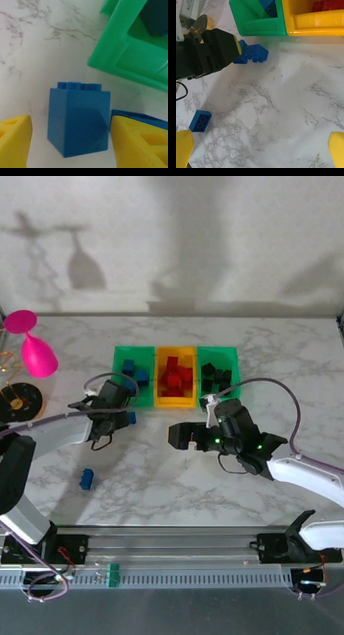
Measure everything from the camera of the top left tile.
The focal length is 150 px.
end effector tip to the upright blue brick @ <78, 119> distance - 0.7 cm
